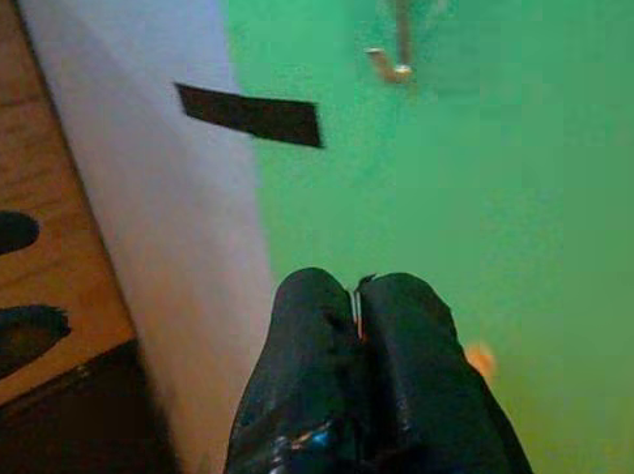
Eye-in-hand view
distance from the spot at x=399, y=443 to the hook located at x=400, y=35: 129 mm
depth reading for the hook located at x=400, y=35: 159 mm
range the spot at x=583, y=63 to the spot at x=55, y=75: 469 mm
